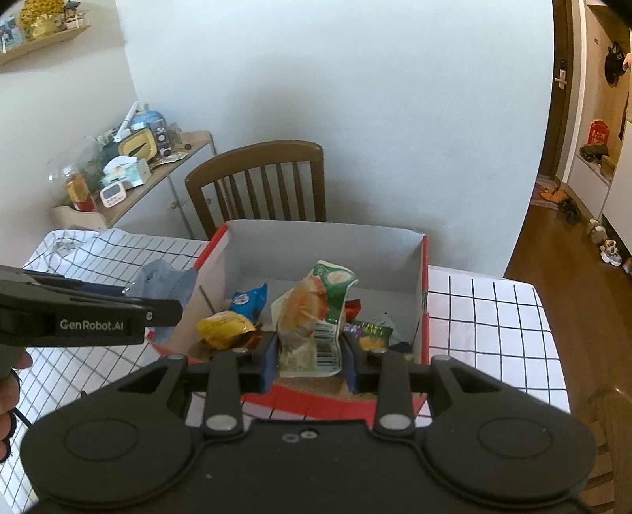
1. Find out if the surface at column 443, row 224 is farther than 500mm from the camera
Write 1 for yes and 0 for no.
1
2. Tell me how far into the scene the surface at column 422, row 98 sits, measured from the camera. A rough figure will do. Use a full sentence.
The range from the camera to the surface at column 422, row 98 is 799mm.
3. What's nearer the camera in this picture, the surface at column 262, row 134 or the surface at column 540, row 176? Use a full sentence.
Of the surface at column 262, row 134 and the surface at column 540, row 176, the shallower in depth is the surface at column 262, row 134.
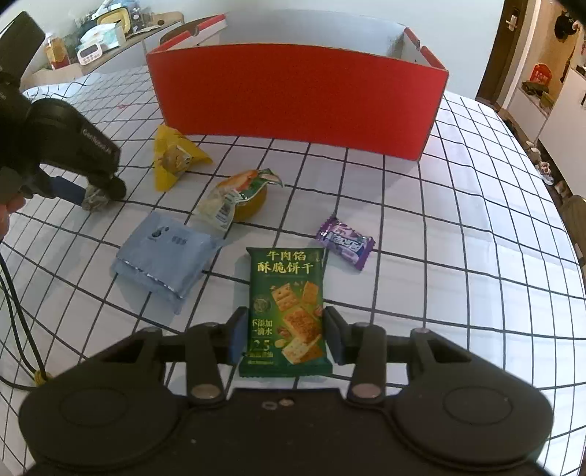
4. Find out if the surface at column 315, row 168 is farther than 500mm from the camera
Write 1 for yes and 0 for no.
0
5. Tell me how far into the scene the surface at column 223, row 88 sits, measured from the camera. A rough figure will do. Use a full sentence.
The range from the camera to the surface at column 223, row 88 is 220mm.
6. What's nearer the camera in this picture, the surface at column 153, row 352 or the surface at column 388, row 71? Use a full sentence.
Of the surface at column 153, row 352 and the surface at column 388, row 71, the shallower in depth is the surface at column 153, row 352.
